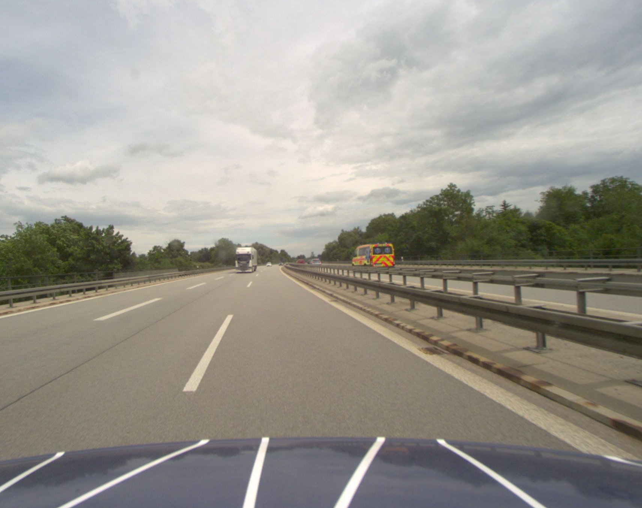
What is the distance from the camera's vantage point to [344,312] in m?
10.8

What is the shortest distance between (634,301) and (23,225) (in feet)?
313

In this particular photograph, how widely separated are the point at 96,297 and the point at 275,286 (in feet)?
33.8

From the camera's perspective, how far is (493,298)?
10.3 meters

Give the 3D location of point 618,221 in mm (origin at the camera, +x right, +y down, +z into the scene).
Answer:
(47985, -5222, 65922)

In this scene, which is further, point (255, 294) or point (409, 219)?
point (409, 219)

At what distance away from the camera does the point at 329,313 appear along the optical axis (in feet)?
34.7

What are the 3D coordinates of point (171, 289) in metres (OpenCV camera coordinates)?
(-9.95, 2.30, 21.10)

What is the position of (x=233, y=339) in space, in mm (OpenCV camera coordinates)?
(-1950, 1858, 7141)

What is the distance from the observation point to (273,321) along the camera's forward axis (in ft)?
30.9

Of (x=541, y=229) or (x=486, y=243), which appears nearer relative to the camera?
(x=486, y=243)

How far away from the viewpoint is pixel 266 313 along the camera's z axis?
35.4 ft

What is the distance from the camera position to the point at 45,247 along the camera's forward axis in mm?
38632

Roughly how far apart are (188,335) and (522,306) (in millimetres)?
7558

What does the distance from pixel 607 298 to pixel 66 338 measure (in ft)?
33.7

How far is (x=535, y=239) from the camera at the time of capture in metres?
65.3

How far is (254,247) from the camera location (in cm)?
5320

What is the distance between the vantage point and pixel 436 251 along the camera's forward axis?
69964mm

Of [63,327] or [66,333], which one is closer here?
[66,333]

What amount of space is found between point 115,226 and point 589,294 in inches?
2080

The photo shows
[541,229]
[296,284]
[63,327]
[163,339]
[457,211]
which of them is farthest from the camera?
[457,211]

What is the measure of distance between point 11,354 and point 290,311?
7.41 meters

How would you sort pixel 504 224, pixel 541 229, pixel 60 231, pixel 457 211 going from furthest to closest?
pixel 457 211 → pixel 541 229 → pixel 504 224 → pixel 60 231
